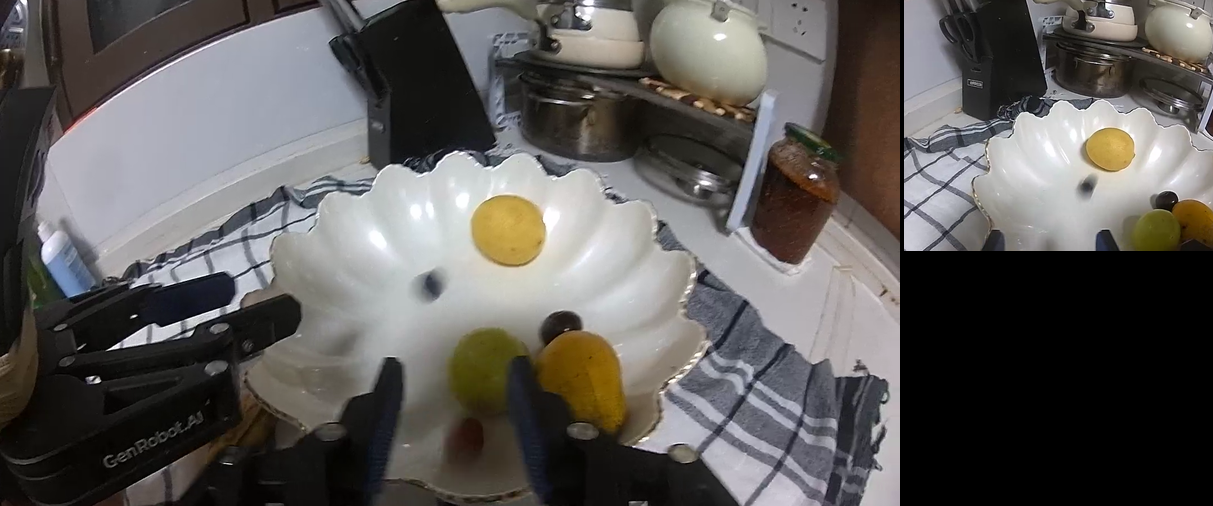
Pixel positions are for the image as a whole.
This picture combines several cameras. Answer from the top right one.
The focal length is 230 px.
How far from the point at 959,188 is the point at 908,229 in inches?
3.35

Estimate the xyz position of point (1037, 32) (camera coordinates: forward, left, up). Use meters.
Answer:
(0.491, 0.045, 0.217)

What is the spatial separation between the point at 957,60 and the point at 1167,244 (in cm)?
45.6

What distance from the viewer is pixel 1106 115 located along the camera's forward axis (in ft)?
1.06

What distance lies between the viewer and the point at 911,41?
31.6 centimetres

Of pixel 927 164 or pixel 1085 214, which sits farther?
pixel 927 164

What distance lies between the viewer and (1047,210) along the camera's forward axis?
0.750 ft

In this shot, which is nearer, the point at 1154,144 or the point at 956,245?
the point at 956,245

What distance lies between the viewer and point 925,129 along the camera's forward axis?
1.213 feet

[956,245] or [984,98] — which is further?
[984,98]

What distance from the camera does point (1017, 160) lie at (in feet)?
0.82

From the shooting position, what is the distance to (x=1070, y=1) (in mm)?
377

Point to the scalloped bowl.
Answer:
(1181, 149)

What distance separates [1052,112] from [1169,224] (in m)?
0.20

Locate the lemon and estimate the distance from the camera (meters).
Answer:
(1110,149), 0.263 meters

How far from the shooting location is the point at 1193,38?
37.9 centimetres

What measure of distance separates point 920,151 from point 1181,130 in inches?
15.45

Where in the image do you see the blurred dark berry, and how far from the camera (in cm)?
(1086, 185), 26.7 cm

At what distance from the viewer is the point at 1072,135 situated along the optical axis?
1.009ft

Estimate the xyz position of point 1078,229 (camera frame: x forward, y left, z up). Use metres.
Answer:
(0.212, -0.021, -0.105)
